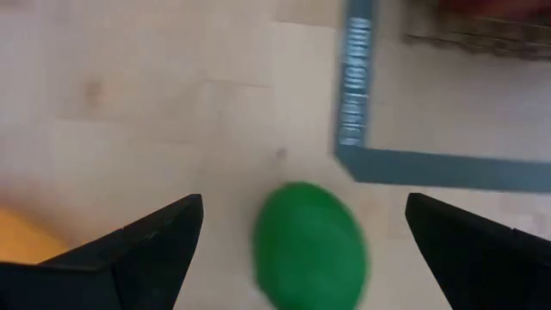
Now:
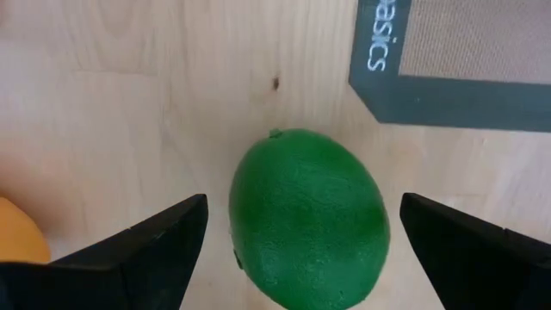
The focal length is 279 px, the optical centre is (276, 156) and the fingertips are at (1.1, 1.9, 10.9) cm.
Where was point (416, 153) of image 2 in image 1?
[384, 205]
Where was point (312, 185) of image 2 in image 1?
[313, 222]
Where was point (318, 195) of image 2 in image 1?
[317, 229]
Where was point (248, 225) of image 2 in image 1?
[265, 252]
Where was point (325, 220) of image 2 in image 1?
[323, 248]
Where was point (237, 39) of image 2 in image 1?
[255, 124]
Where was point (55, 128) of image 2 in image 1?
[104, 180]
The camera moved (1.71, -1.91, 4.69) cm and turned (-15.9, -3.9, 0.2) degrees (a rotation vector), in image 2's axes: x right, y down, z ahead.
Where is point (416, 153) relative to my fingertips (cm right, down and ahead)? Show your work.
Match in image 1: (384, 205)
Lens distortion: small
Corrected for the turn = (384, 205) rotated by (15.9, 3.9, -0.2) degrees = (405, 127)
Disparity in y = 127 - 153 = -26 px
Pixels from centre = 127 - 156 = -29 px
Depth = (focal length × move down - pixels from centre × move ahead) / disparity = (279 × (-1.91) - (-29) × 4.69) / (-26) = (-532.89 - (-136.01)) / (-26) = -396.88 / (-26) = 15.3 cm
Right of the camera = (x - centre x) × depth / focal length = (416 - 276) × 15.3 / 279 = 7.7 cm
Down from the camera = (y - centre y) × depth / focal length = (153 - 156) × 15.3 / 279 = -0.2 cm
Offset = (right, down, depth) - fingertips = (7.7, -0.2, 15.3) - (1.1, 1.9, 10.9) = (6.6, -2.1, 4.4) cm
Is that point where the fingertips would close? no
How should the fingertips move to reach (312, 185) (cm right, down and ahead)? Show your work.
Match in image 1: (313, 222)
Lens distortion: small
Corrected for the turn = (313, 222) rotated by (15.9, 3.9, -0.2) degrees = (332, 143)
Disparity in y = 143 - 185 = -42 px
Pixels from centre = 143 - 156 = -13 px
Depth = (focal length × move down - pixels from centre × move ahead) / disparity = (279 × (-1.91) - (-13) × 4.69) / (-42) = (-532.89 - (-60.97)) / (-42) = -471.92 / (-42) = 11.2 cm
Right of the camera = (x - centre x) × depth / focal length = (312 - 276) × 11.2 / 279 = 1.4 cm
Down from the camera = (y - centre y) × depth / focal length = (185 - 156) × 11.2 / 279 = 1.2 cm
Offset = (right, down, depth) - fingertips = (1.4, 1.2, 11.2) - (1.1, 1.9, 10.9) = (0.3, -0.7, 0.3) cm
Is that point where the fingertips would close? maybe
